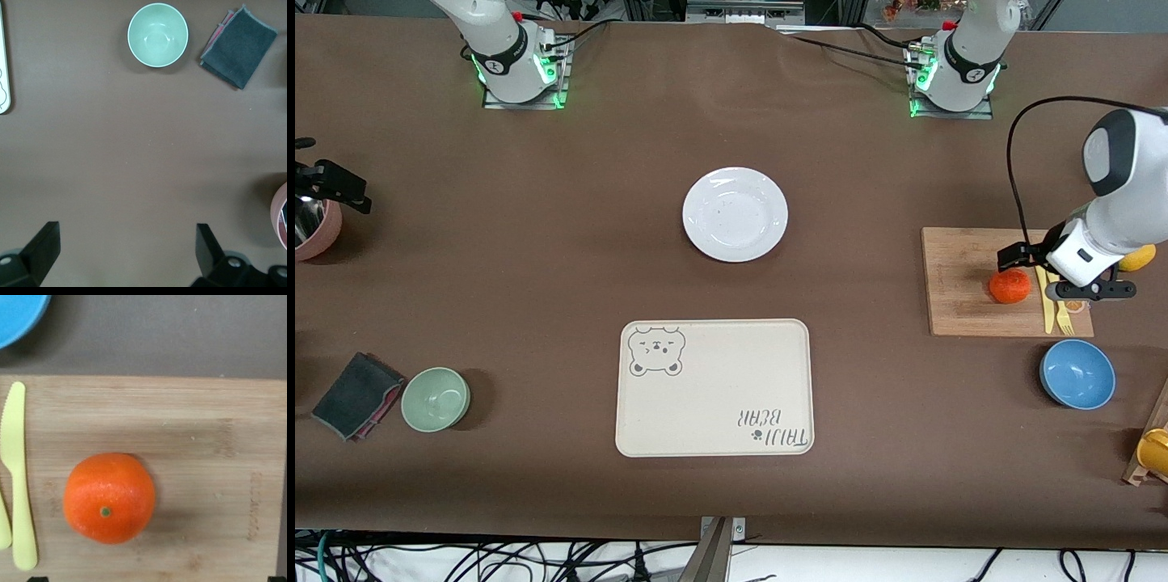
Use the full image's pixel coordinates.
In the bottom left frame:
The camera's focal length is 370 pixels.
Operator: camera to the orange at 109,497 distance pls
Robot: Estimated at 27.9 cm.
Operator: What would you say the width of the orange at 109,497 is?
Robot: I'd estimate 7.3 cm.
